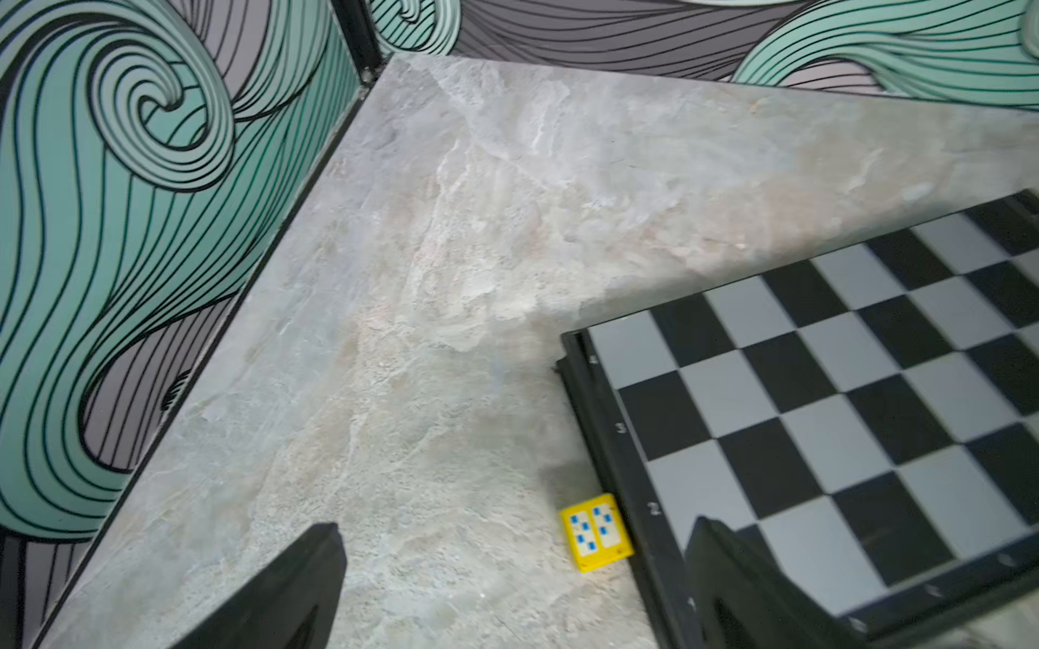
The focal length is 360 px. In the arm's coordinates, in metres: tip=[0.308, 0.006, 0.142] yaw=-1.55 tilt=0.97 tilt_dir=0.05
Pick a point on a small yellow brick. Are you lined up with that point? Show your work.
Small yellow brick: pixel (595, 531)
Spot straight below the gripper: (523, 539)
Offset right in the image ≈ 0.038 m
Offset up in the image ≈ 0.003 m
Image right, in the arm's axes = (cos(yaw), sin(yaw)) = (cos(-1.55), sin(-1.55)) = (0.021, -1.000)
Image up, in the arm's axes = (-sin(yaw), cos(yaw)) = (1.000, 0.021)
Move = offset right × image right + offset up × image up = 0.038 × (0.021, -1.000) + 0.003 × (1.000, 0.021) = (0.004, -0.038) m
New position = tip + move = (0.308, 0.006) + (0.004, -0.038) = (0.312, -0.032) m
Length of the move = √(0.004² + (-0.038)²) = 0.038 m
Lined up (within 0.02 m)? 0.038 ≥ 0.02, so no
